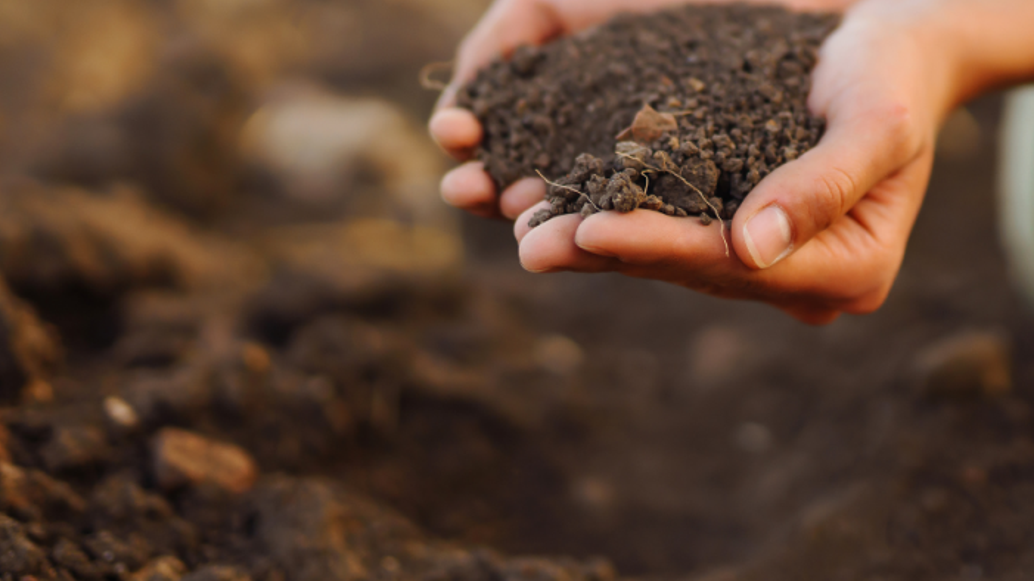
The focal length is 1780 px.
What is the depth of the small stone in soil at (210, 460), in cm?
61.9
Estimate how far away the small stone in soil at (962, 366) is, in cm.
73.8
